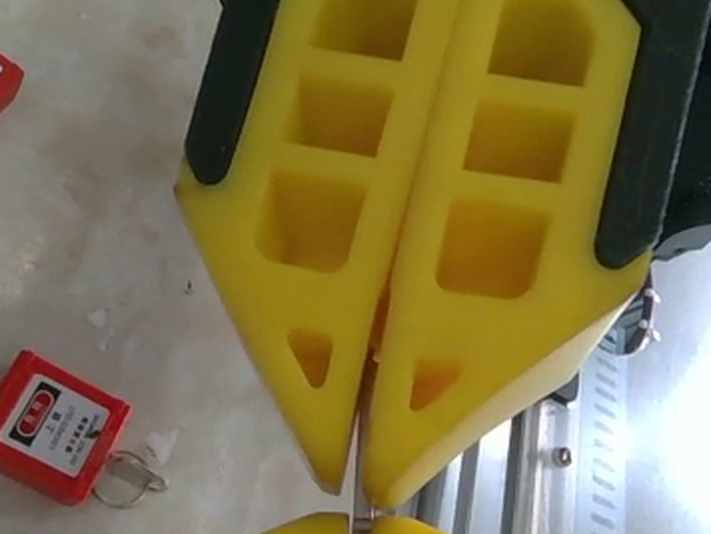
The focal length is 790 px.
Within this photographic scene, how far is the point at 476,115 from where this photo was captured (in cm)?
8.5

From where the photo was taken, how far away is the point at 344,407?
83mm

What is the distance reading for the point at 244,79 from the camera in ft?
0.289

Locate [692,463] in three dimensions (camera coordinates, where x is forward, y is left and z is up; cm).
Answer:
(50.2, -21.6, -12.5)

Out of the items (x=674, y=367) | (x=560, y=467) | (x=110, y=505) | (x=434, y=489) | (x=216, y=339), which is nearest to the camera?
(x=110, y=505)

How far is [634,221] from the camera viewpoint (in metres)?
0.082

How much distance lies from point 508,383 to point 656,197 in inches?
0.97

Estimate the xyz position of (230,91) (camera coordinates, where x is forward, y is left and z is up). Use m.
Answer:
(0.088, 0.014, 0.020)

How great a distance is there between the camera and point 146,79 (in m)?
0.378

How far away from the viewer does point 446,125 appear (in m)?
0.084

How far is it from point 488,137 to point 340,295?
0.024 m

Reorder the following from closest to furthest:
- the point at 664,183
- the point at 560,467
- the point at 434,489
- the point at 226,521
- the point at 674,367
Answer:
1. the point at 664,183
2. the point at 226,521
3. the point at 434,489
4. the point at 560,467
5. the point at 674,367

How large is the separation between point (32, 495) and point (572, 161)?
0.259m

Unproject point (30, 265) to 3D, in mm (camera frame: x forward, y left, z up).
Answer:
(312, 130, 1)

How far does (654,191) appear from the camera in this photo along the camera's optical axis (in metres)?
0.082

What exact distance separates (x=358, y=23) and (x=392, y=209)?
24 mm

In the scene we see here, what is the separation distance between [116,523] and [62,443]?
0.137 ft

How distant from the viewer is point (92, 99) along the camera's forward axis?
0.357 meters

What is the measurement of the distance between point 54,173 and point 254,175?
275 mm

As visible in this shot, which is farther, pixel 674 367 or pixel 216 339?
pixel 674 367

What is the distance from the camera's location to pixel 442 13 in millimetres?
87

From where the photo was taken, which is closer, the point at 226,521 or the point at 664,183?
the point at 664,183

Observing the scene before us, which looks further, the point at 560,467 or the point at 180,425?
the point at 560,467
